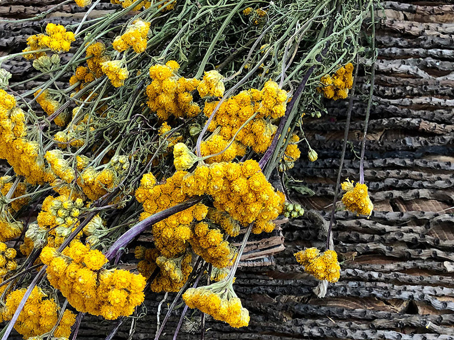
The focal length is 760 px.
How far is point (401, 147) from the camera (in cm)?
37.4
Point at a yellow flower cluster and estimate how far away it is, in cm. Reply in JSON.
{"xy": [92, 282], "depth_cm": 25.1}
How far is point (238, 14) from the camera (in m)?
0.342
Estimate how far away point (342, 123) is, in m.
0.389
